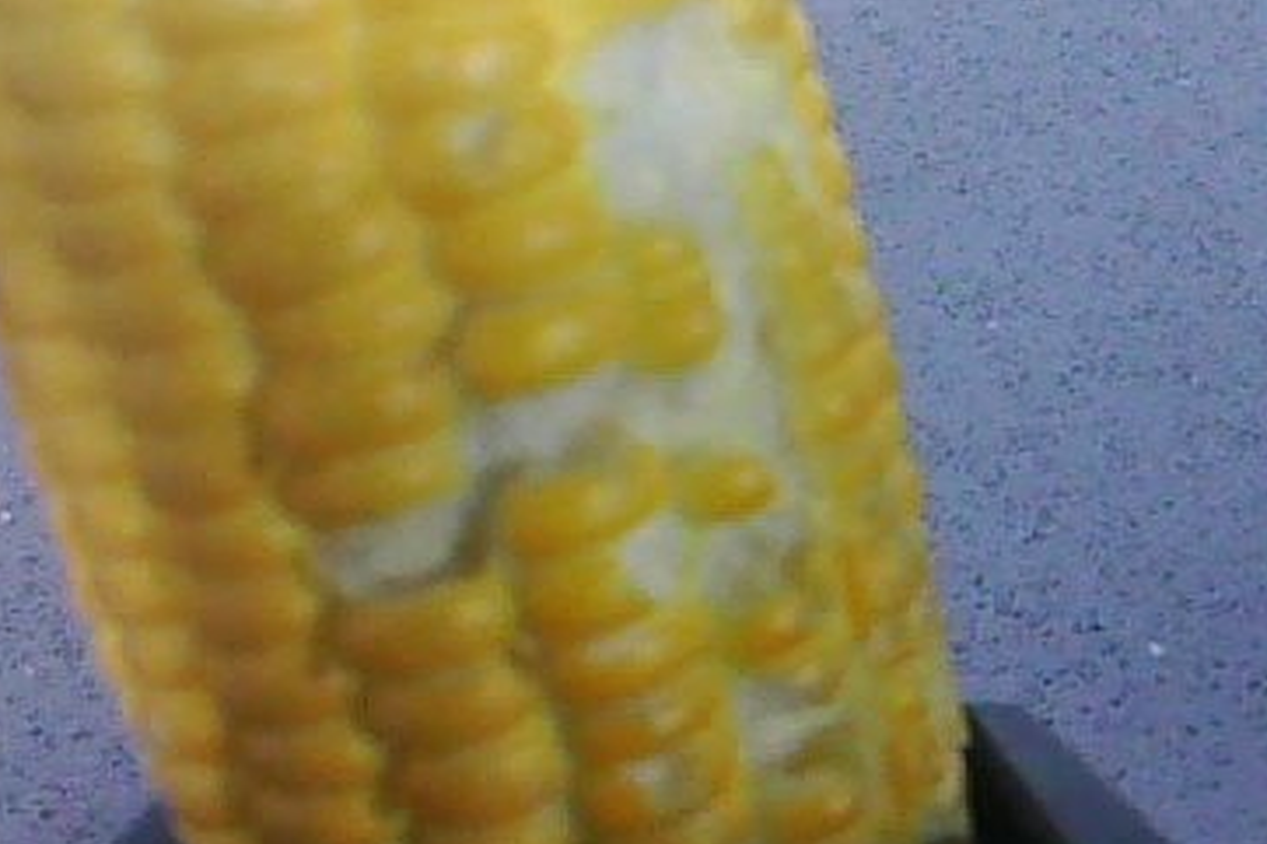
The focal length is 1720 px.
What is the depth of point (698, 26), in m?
0.08
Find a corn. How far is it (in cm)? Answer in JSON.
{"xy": [400, 176], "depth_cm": 7.5}
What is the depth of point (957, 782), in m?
0.10
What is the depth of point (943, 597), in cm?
42.5
